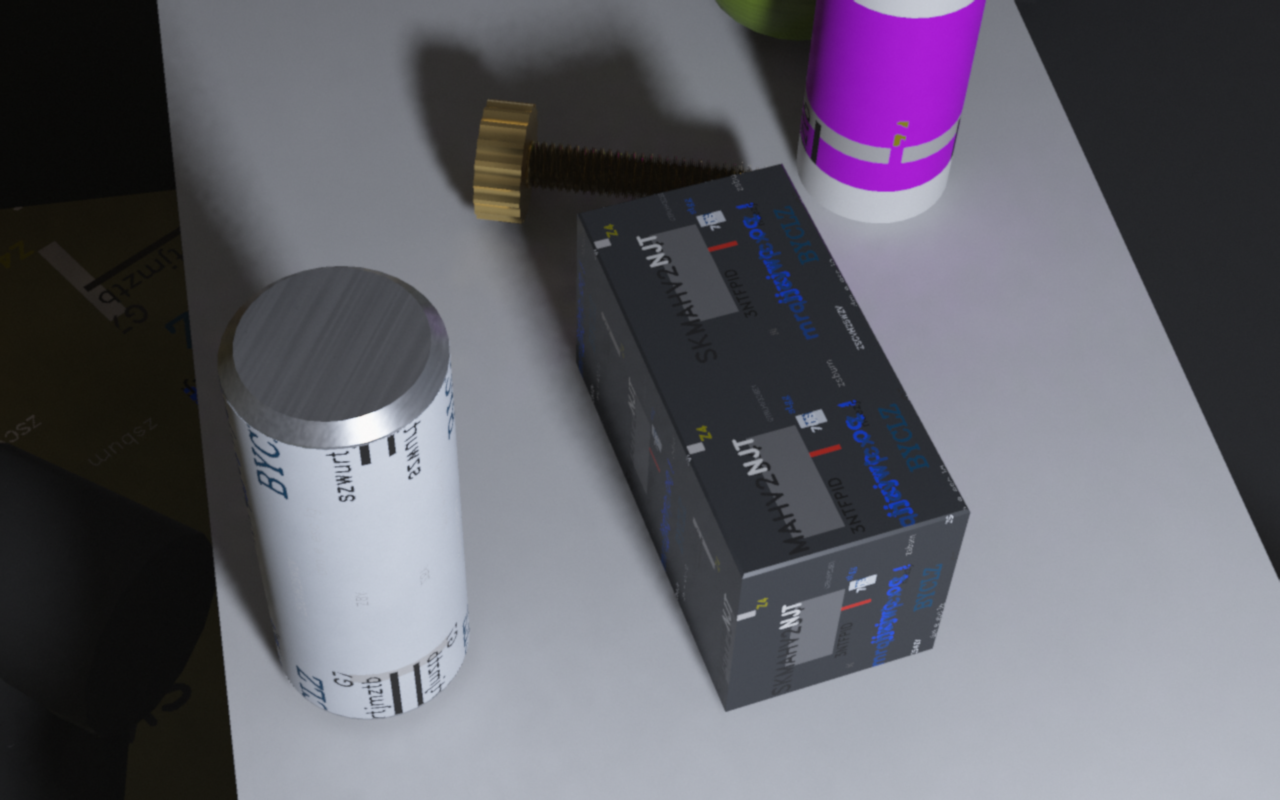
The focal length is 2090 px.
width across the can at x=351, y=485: 5.1 centimetres
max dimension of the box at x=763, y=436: 14.5 centimetres
